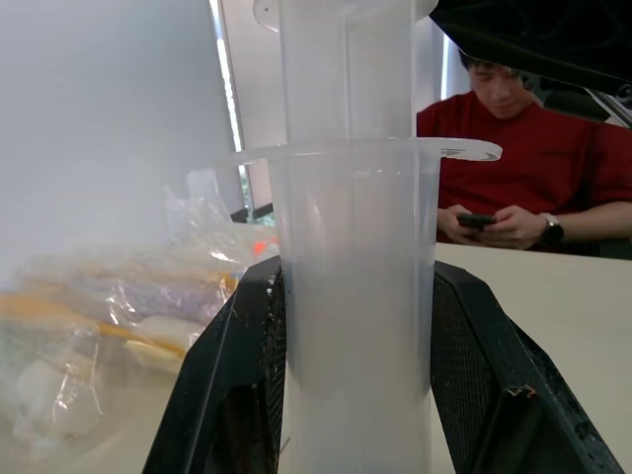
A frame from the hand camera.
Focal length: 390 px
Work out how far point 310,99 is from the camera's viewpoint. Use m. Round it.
0.08
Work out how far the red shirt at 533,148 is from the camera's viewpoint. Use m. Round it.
0.89
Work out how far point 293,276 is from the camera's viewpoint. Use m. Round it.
0.09
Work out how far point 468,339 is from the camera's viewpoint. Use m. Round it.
0.07
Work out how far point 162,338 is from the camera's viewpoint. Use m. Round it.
0.34
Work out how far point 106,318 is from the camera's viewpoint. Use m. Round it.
0.35
